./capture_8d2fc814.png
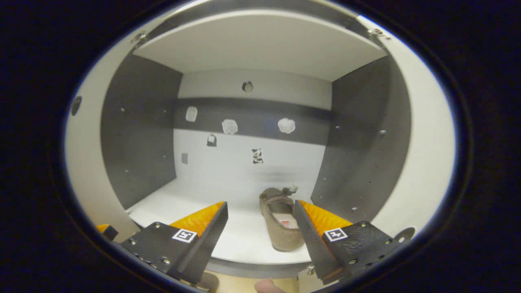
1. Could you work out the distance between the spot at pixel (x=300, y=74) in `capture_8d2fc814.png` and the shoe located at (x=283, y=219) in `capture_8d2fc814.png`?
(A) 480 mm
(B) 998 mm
A
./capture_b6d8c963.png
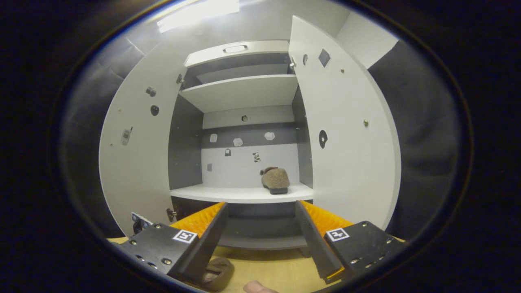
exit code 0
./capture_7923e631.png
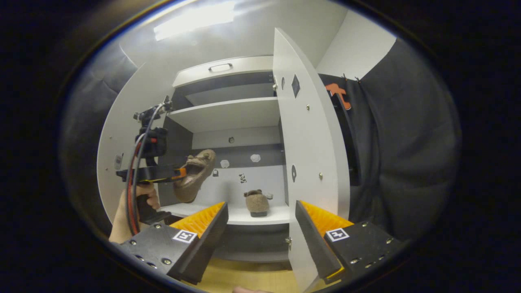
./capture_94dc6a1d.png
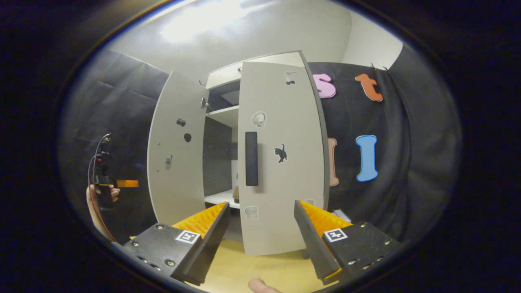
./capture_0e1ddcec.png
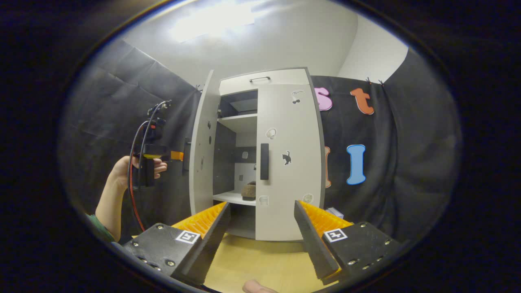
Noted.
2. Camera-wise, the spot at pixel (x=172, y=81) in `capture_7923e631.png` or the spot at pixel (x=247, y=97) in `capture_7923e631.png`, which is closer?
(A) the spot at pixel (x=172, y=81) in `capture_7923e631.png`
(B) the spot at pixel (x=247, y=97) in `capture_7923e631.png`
A
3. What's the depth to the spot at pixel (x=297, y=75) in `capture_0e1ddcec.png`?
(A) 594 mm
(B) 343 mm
A
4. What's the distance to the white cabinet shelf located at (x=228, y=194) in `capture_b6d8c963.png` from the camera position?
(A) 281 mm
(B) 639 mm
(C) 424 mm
C
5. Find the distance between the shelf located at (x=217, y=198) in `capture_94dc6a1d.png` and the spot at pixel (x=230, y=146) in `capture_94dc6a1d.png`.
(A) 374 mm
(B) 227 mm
A
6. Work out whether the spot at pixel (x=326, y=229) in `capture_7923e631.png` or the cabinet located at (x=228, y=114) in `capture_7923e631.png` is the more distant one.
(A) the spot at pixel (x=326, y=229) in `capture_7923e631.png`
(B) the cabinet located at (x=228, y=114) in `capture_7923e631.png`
B
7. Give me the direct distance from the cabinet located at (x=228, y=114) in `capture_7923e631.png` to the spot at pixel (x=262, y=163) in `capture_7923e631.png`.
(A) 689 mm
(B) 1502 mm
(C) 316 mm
C
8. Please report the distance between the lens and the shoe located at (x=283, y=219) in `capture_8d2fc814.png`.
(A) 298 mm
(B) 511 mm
A
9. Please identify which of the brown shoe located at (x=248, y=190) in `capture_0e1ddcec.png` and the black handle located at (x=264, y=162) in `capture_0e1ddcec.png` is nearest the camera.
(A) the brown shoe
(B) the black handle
B
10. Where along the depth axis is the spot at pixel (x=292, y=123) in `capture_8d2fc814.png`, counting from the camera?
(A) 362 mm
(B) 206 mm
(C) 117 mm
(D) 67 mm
A
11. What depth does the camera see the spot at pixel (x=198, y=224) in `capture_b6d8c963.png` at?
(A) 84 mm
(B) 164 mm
A
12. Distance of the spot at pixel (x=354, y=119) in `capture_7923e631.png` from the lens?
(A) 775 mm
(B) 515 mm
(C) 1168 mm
A
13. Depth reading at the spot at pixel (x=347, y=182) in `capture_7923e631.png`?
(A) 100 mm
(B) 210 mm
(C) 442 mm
A
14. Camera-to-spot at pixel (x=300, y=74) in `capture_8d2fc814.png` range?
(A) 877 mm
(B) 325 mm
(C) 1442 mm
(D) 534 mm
B
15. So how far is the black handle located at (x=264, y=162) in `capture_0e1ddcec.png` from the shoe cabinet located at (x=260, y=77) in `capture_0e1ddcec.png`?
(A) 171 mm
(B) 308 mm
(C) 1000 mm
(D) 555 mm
D
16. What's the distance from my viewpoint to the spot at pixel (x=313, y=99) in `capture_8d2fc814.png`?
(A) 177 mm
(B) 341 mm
B
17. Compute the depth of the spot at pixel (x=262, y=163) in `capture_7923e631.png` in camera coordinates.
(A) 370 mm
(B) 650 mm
B
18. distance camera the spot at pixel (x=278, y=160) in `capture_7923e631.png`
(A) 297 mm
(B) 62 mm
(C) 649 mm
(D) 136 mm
C
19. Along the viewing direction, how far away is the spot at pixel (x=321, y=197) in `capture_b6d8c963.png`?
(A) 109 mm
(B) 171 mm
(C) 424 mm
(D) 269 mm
D
